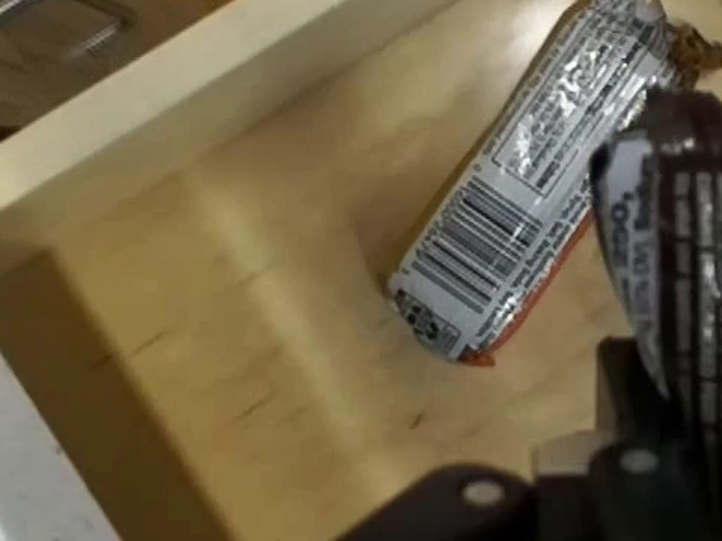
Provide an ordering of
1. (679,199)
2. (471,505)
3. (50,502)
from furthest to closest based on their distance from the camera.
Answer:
1. (50,502)
2. (679,199)
3. (471,505)

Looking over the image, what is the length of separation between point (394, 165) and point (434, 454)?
0.091 metres

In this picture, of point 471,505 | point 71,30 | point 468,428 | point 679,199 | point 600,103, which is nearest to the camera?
point 471,505

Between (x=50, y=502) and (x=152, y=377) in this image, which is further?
(x=152, y=377)

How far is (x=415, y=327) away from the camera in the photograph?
32.6 cm

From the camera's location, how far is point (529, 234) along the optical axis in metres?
0.307

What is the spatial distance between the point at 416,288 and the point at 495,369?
1.66 inches

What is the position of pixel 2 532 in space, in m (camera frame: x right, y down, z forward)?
(-0.061, 0.045, 0.198)

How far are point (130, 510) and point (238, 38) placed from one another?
16.8 centimetres

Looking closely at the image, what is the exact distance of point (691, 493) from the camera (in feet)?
0.361

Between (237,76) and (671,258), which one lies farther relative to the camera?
(237,76)

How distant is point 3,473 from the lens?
0.208 meters

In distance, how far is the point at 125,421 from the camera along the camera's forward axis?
0.353 metres

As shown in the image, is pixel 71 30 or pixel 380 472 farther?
pixel 71 30

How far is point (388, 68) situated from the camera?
0.337 meters

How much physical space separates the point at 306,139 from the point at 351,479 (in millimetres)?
107

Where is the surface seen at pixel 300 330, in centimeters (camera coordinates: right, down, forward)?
(-1.8, 1.9, 34.5)

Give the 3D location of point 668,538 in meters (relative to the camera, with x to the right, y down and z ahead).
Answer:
(0.029, 0.025, 0.101)

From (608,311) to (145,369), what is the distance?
145mm

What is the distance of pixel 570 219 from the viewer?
1.005ft

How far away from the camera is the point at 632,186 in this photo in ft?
0.461

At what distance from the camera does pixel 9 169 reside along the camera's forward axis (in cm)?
25.7

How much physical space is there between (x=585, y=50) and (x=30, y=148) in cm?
14.7
